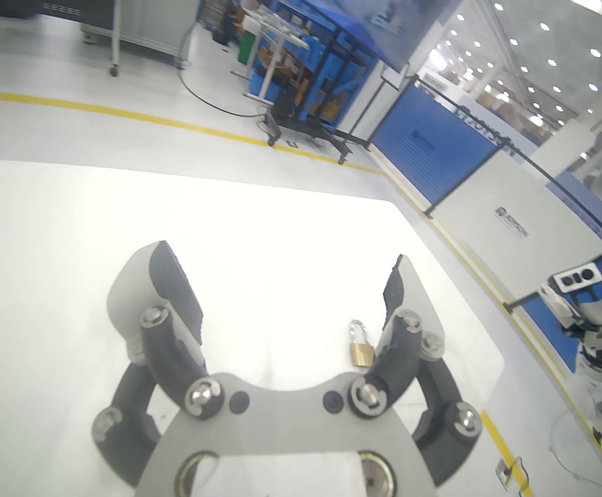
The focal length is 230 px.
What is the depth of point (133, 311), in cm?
7.9
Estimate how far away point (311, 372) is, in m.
0.300
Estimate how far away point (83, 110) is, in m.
1.286
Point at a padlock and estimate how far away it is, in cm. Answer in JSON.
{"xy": [362, 352], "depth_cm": 36.1}
